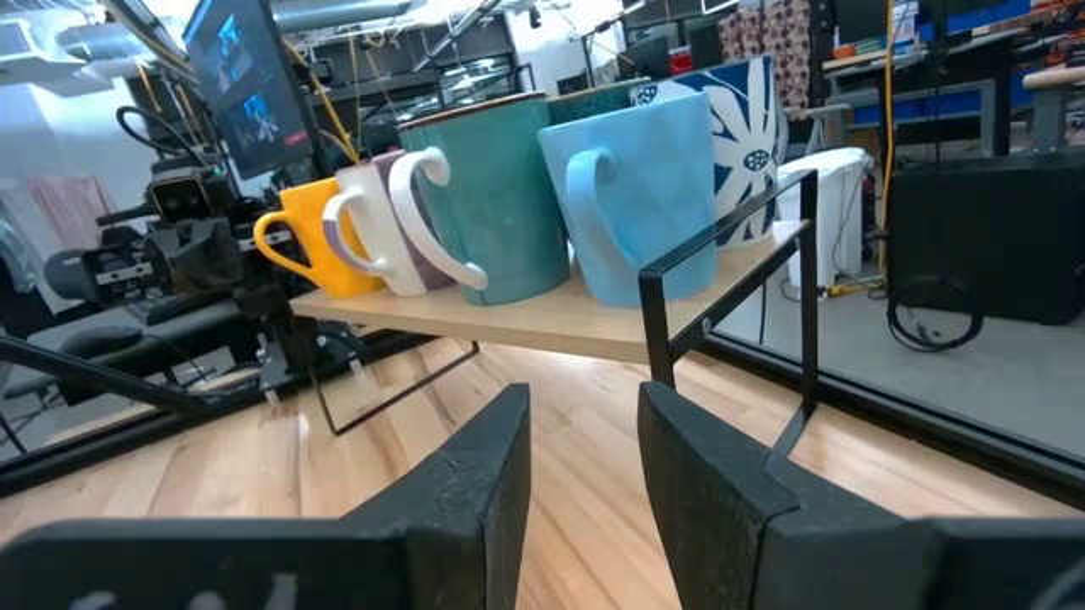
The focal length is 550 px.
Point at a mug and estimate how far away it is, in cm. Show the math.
Pixel: (499, 251)
Edge pixels: (463, 109), (490, 304)
Apparent size = √((490 − 463)² + (304 − 109)²) = 197 px
Real size ≈ 11.8 cm
Distance = focal length × real size ÷ apparent size = 550 × 11.8 ÷ 197 = 32.9 cm
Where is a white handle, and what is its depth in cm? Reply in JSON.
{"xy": [428, 160], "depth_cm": 30.9}
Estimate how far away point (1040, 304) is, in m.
1.887
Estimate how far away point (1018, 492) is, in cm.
30.1
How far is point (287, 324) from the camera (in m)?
0.692
